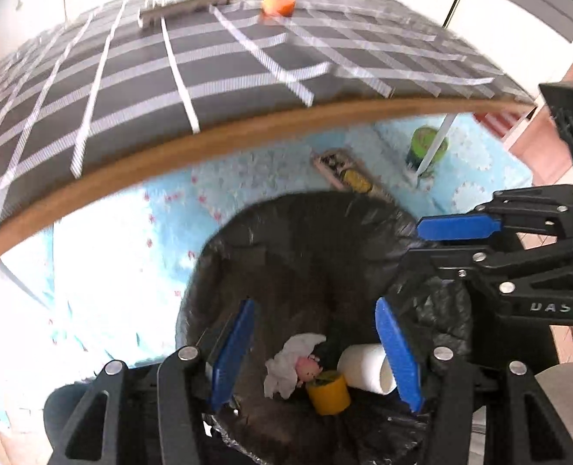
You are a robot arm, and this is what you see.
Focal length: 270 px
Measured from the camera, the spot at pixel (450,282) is 20.5cm away.
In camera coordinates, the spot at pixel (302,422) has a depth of 21.7cm.
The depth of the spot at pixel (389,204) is 21.5cm.
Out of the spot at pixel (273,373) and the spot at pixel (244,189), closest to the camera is the spot at pixel (273,373).
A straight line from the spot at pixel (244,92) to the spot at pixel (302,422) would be 27.7cm long.
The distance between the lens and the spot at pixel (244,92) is 10.4cm.
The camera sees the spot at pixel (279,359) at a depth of 28.6cm.
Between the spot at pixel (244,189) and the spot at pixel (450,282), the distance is 30.2cm.
